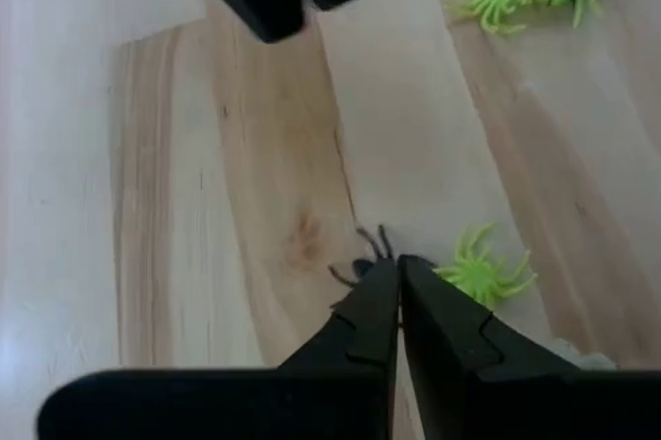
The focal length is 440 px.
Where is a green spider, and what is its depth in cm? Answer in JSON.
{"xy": [477, 274], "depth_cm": 12.4}
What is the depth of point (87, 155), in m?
0.16
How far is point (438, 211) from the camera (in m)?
0.13
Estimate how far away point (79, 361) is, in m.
0.14
